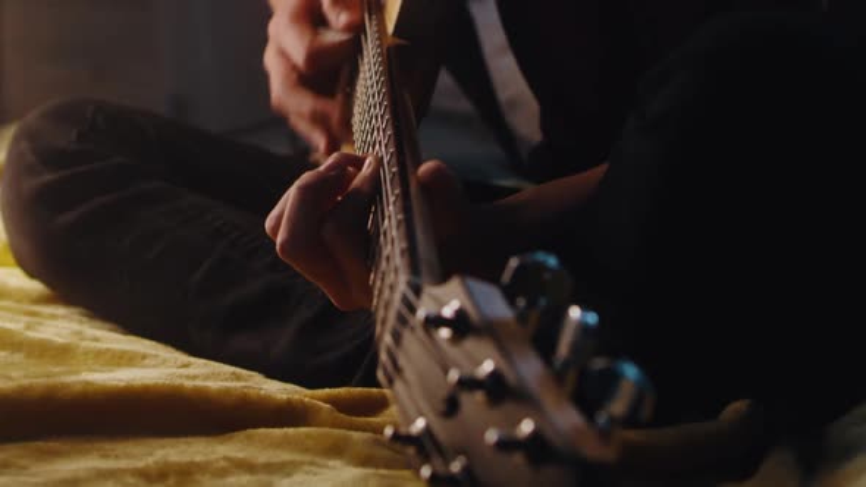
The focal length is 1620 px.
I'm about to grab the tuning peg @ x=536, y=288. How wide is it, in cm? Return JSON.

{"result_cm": 2.0}

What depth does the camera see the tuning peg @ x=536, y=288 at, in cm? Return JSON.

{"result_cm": 49.3}

